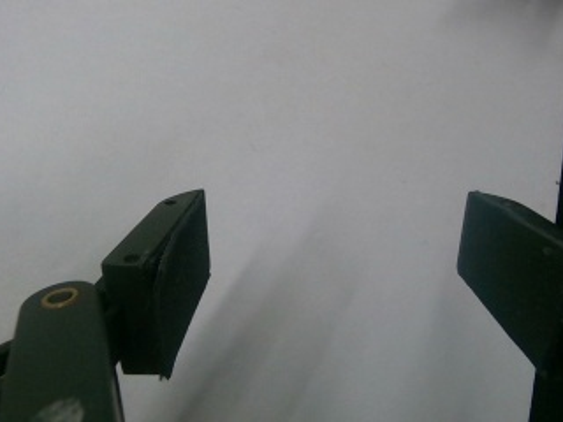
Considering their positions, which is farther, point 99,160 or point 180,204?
point 99,160

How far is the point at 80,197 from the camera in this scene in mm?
145

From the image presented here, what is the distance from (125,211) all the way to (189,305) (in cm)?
7.2

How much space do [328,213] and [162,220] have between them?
8.6cm

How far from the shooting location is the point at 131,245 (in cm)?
7.2

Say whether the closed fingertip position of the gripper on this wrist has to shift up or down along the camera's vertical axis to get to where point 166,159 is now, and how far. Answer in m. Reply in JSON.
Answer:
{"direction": "up", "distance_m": 0.023}

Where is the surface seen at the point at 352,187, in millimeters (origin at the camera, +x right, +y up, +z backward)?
(31, 10, -164)

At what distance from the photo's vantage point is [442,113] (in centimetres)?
19.7

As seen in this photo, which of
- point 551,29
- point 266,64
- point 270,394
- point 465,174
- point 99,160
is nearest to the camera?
point 270,394

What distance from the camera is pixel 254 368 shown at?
121mm

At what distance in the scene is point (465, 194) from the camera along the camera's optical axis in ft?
0.558

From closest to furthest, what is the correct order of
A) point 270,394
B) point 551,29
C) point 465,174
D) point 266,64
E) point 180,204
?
point 180,204 < point 270,394 < point 465,174 < point 266,64 < point 551,29

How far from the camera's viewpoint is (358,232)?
15.2cm

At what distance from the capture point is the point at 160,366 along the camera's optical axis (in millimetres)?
72

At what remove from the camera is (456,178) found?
0.175 m

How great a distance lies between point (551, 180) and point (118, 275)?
0.658 ft

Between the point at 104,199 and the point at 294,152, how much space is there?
0.260 ft

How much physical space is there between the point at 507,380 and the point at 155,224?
0.129 meters

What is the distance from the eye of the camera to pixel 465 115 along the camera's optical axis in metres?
0.199

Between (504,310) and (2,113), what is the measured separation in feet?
0.629

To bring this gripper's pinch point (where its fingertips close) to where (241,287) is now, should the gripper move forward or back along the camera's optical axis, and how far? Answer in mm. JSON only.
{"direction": "forward", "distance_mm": 24}

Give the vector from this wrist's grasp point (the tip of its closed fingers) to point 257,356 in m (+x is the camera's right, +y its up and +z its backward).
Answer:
(-0.022, -0.045, -0.012)

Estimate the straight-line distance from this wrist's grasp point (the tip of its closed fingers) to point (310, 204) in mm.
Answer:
45

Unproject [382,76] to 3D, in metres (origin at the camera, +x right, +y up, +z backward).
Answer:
(0.055, 0.073, -0.206)

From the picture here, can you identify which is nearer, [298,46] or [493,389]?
[493,389]

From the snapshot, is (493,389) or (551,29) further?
(551,29)

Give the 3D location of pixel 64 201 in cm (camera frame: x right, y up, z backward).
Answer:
(-8.0, 0.4, -14.3)
